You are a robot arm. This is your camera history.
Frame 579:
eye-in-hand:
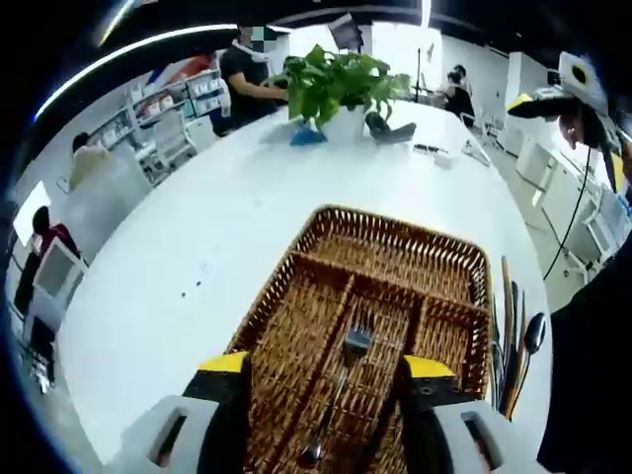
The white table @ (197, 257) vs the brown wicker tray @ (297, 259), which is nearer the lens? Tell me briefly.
Closer: the brown wicker tray
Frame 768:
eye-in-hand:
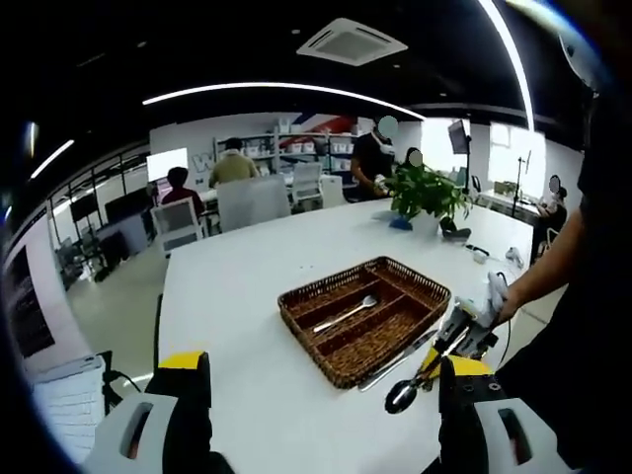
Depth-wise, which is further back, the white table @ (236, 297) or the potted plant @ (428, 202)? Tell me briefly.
The potted plant sits farther back.
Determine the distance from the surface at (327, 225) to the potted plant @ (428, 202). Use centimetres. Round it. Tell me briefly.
Somewhere around 50 centimeters.
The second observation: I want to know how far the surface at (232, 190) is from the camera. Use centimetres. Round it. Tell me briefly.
Looks like 117 centimeters.
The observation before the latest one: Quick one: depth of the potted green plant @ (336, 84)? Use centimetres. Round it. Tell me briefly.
38 centimeters, roughly.
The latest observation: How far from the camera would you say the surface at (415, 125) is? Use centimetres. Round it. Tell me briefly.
Roughly 491 centimeters.
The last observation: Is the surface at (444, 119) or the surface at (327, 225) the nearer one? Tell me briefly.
It's the surface at (327, 225).
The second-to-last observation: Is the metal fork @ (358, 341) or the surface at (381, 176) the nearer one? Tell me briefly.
That's the metal fork @ (358, 341).
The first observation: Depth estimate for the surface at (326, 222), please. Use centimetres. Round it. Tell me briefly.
Looks like 31 centimeters.
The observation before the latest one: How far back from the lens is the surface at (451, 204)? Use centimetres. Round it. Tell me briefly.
Somewhere near 37 centimeters.
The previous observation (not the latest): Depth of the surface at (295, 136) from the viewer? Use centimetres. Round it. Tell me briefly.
Roughly 59 centimeters from the viewpoint.
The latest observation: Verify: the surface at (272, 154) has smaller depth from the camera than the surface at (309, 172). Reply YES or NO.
NO
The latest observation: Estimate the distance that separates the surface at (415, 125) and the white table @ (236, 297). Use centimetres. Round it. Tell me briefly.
Close to 658 centimeters.
